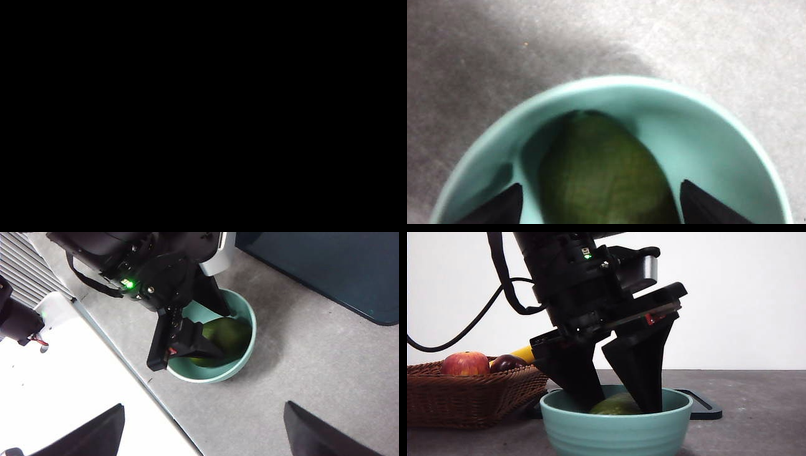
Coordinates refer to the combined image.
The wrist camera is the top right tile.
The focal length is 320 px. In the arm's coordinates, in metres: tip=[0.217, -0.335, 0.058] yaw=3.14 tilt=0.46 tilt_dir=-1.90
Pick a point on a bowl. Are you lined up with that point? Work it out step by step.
Bowl: pixel (705, 123)
Spot straight below the gripper: (605, 190)
Gap right in the picture ≈ 0.037 m
Gap up in the picture ≈ 0.025 m
Picture right, in the arm's axes = (cos(yaw), sin(yaw)) = (cos(3.14), sin(3.14)) = (-1.000, 0.002)
Picture up, in the arm's axes = (-sin(yaw), cos(yaw)) = (-0.002, -1.000)
Move = gap right * picture right + gap up * picture up = 0.037 * (-1.000, 0.002) + 0.025 * (-0.002, -1.000) = (-0.037, -0.025) m
Goal = tip + move = (0.217, -0.335) + (-0.037, -0.025) = (0.180, -0.360) m
Distance to move = sqrt((-0.037)^2 + (-0.025)^2) = 0.045 m
Lined up (within 0.02 m)? 0.045 >= 0.02, so no
